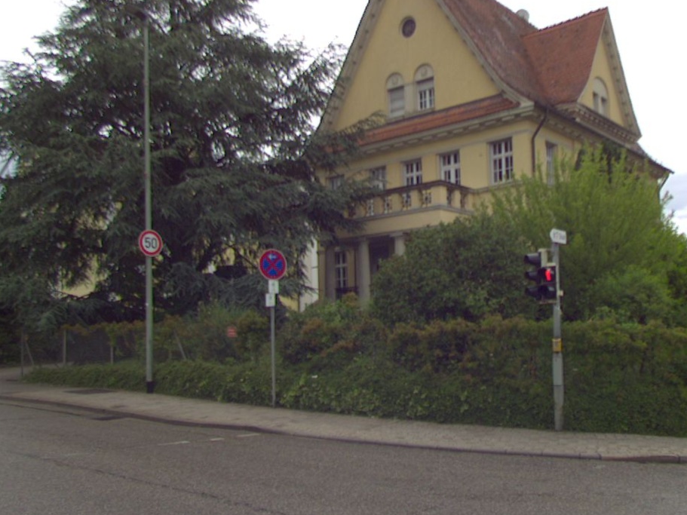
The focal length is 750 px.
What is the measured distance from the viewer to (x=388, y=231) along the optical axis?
27.9 meters

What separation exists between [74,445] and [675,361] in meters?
9.36

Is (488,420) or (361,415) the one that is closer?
(488,420)

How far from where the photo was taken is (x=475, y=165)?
92.6 ft

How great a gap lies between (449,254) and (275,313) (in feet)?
33.8

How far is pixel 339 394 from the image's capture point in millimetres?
13878

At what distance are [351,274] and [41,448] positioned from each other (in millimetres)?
22290

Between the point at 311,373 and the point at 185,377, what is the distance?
11.5 feet

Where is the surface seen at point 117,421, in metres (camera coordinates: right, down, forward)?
(-4.25, 3.00, 14.26)

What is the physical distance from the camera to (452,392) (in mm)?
12745

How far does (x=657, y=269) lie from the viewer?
1652 cm

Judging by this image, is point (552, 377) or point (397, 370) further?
point (397, 370)

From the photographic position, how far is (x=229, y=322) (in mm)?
17927

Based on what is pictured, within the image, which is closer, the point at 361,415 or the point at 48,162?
the point at 361,415

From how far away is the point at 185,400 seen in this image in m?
16.5

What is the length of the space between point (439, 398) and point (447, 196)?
606 inches

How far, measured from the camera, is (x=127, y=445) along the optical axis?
1074 cm

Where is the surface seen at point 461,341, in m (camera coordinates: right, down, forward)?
(2.20, 1.52, 13.87)

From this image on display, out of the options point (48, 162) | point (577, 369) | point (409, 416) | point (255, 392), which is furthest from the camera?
point (48, 162)

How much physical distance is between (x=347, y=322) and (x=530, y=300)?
3.85 metres

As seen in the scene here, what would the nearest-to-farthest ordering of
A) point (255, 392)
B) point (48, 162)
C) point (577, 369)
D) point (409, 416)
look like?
point (409, 416), point (577, 369), point (255, 392), point (48, 162)

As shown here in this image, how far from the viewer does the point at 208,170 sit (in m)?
23.0

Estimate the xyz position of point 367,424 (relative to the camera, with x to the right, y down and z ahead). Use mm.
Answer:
(413, 2794, 12750)
